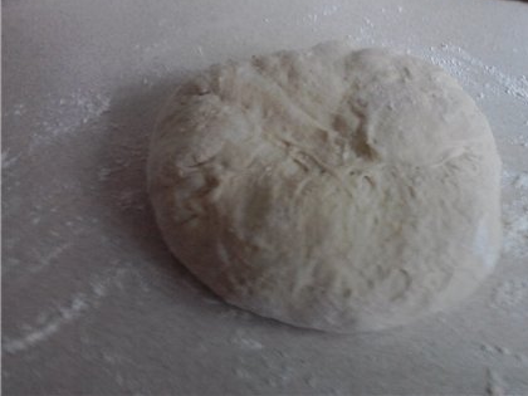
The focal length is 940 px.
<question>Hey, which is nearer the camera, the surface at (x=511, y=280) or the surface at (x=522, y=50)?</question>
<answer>Pretty sure it's the surface at (x=511, y=280).</answer>
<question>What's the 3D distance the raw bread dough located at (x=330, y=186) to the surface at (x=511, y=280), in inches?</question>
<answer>5.9 inches</answer>
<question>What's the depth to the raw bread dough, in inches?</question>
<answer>It's roughly 24.1 inches from the lens.</answer>
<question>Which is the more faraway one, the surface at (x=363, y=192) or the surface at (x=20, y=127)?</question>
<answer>The surface at (x=20, y=127) is further.</answer>
